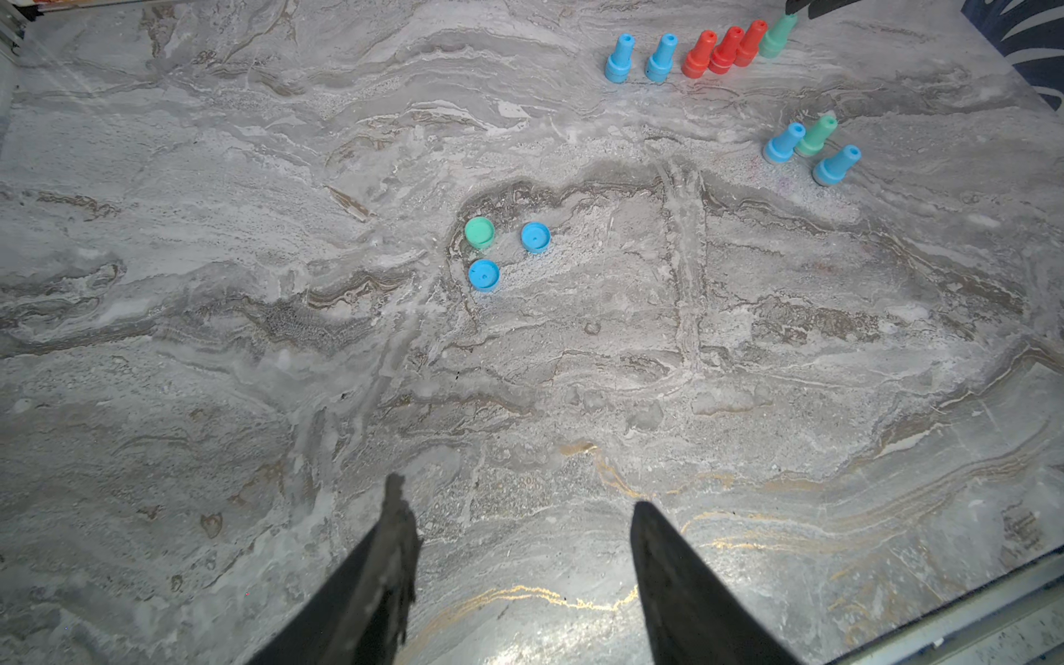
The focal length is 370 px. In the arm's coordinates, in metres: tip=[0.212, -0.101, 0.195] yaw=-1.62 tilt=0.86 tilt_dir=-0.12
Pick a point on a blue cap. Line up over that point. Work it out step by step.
Blue cap: pixel (533, 234)
Going straight down, the gripper lands at: (503, 494)
Error right in the image ≈ 0.023 m
Error up in the image ≈ 0.200 m
Image right, in the arm's axes = (cos(yaw), sin(yaw)) = (cos(-1.62), sin(-1.62)) = (-0.049, -0.999)
Image up, in the arm's axes = (-sin(yaw), cos(yaw)) = (0.999, -0.049)
Move = error right × image right + error up × image up = 0.023 × (-0.049, -0.999) + 0.200 × (0.999, -0.049) = (0.199, -0.033) m
Goal = tip + move = (0.212, -0.101) + (0.199, -0.033) = (0.411, -0.134) m
Length of the move = √(0.199² + (-0.033)²) = 0.202 m
Lined up before the move (within 0.02 m)? 0.202 ≥ 0.02, so no
